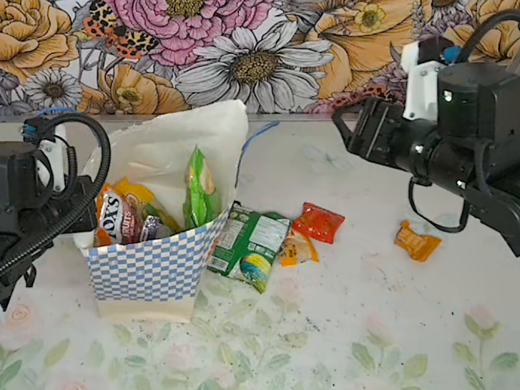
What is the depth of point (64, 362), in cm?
87.9
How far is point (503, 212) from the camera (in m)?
0.448
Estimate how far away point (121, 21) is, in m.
1.071
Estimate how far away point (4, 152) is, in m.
0.551
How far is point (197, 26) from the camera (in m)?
1.083
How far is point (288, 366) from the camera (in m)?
0.881
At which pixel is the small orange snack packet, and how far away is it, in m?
(420, 248), 1.012 m
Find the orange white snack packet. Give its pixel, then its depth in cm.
(108, 222), 83.8 cm
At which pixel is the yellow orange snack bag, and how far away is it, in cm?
(132, 196), 96.4 cm
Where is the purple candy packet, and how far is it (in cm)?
(152, 229), 85.7 cm
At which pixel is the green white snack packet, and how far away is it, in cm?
(247, 245), 98.6 cm
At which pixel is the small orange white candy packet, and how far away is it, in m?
(297, 247), 1.000 m
